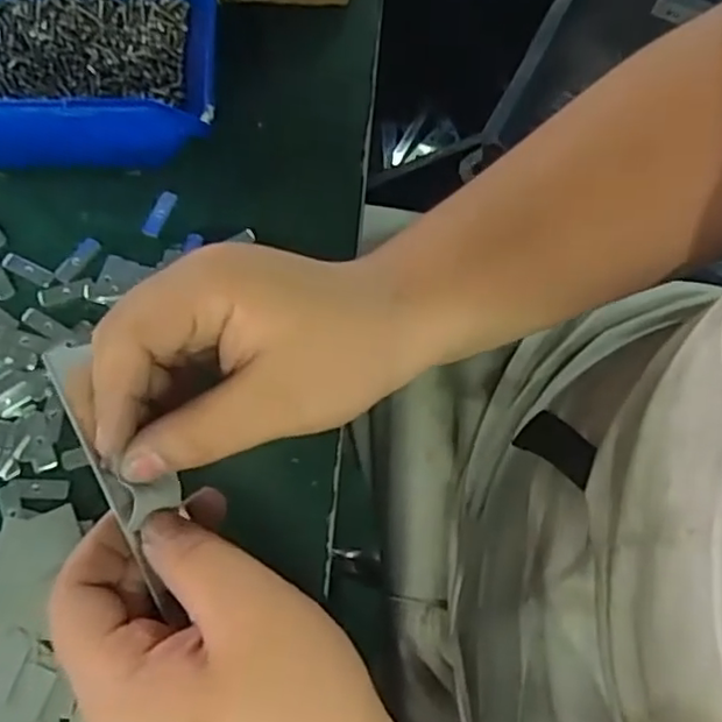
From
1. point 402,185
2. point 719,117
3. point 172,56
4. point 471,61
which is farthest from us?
point 471,61

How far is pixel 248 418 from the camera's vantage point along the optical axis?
0.246 m

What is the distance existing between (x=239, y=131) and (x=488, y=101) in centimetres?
140.7

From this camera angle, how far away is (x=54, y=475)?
0.980 feet

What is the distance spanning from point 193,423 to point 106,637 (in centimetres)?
7.0

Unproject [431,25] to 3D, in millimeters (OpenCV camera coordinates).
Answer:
(145, -694, 1472)

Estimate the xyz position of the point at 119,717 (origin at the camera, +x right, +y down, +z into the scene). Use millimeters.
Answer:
(-69, 102, 206)

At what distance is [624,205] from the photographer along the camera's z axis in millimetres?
312

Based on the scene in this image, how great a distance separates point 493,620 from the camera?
1.124 ft

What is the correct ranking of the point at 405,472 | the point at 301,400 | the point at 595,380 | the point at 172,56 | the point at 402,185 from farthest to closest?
the point at 402,185
the point at 405,472
the point at 595,380
the point at 172,56
the point at 301,400

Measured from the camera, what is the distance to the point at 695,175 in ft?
1.016

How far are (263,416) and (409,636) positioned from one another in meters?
0.231

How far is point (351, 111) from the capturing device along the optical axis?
0.388 m

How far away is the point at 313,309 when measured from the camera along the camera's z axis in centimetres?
25.1

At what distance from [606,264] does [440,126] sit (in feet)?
3.499

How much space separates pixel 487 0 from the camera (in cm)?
143.8

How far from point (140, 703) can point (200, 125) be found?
23.0cm

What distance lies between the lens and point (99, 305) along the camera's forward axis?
32.5 centimetres

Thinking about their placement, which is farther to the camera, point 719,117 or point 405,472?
point 405,472

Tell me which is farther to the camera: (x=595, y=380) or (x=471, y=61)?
(x=471, y=61)

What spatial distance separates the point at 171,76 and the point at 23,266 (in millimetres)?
116

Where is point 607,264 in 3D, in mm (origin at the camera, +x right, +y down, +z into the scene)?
(110, -43, 322)

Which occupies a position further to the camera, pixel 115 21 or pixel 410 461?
pixel 410 461
